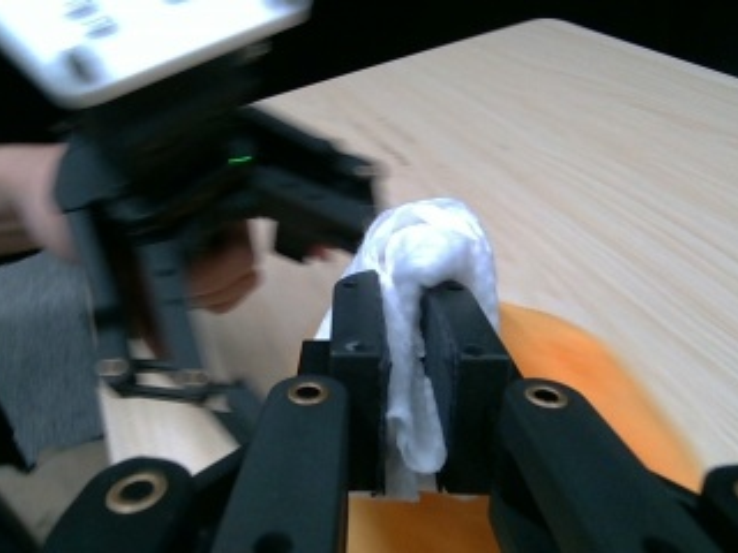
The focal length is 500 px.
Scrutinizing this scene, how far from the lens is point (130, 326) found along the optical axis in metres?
0.145

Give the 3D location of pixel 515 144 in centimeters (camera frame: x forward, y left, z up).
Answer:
(42.8, -12.3, 11.2)

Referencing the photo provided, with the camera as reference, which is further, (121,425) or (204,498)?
(121,425)

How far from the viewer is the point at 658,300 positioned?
11.59 inches

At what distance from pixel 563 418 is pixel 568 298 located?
0.830 ft

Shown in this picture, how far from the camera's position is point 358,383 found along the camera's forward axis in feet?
0.241

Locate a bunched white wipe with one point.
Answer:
(423, 261)

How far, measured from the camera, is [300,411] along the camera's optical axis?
0.211 feet

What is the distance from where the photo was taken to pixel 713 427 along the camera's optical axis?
23.7 cm

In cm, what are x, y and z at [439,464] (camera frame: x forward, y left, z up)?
(7.9, -1.1, -2.9)

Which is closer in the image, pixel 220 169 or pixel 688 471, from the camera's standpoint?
pixel 220 169

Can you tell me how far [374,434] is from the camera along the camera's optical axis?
75 mm

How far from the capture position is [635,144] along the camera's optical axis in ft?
1.359

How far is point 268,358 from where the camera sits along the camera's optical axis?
0.281 meters

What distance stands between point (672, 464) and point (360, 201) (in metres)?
0.173

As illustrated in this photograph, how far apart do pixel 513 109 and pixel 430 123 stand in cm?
8.0

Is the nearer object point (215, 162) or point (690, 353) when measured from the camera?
point (215, 162)

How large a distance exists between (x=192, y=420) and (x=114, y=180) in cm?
14.9
